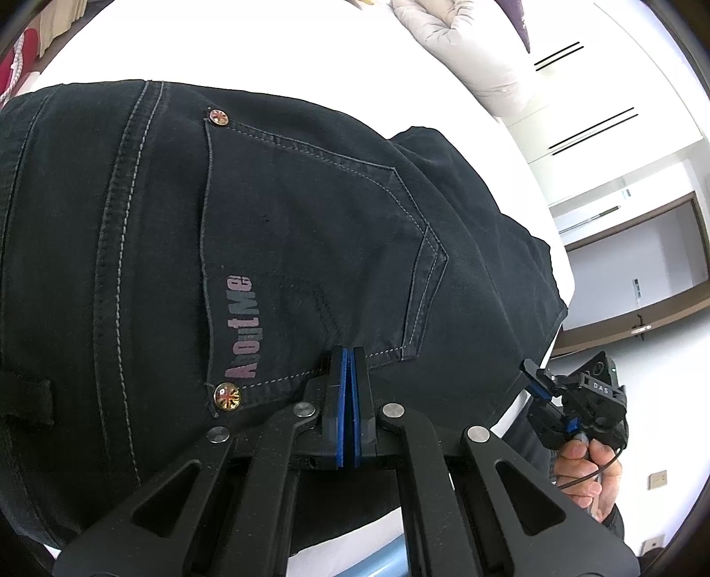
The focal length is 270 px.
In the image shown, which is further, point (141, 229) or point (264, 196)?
point (264, 196)

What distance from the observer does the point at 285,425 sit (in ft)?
0.232

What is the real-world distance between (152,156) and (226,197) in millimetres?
47

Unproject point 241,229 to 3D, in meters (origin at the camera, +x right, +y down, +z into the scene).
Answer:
(-0.054, -0.030, 0.127)

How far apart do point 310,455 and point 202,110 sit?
0.588 feet

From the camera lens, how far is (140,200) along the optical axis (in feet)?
0.306

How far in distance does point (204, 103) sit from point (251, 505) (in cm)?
19.2

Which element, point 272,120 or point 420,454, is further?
point 272,120

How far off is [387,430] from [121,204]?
14.1 centimetres

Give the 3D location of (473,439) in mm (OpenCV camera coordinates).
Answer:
(35, 43, 65)

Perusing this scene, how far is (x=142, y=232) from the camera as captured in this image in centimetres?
9.4

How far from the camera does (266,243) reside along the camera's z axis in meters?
0.135

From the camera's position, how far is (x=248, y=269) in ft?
0.416

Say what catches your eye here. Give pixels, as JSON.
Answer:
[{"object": "white bed", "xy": [266, 45]}, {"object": "white pillow", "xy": [457, 40]}]

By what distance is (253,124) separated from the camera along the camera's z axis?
14.2cm

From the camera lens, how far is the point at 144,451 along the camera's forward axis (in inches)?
3.01

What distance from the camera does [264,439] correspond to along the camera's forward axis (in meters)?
0.064

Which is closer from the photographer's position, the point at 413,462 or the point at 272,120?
the point at 413,462
